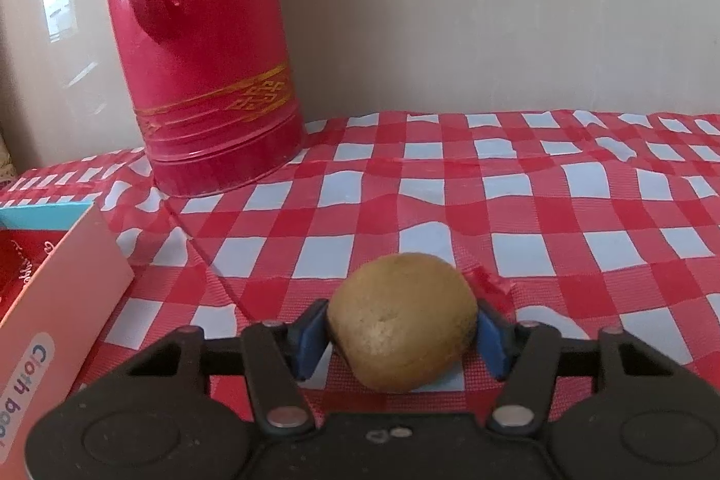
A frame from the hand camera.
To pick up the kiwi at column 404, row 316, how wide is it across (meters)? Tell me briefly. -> Best guess: 0.051 metres.
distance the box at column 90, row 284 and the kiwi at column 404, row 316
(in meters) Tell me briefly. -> About 0.175 metres, straight-line.
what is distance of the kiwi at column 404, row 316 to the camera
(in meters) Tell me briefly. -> Looks like 0.123 metres.
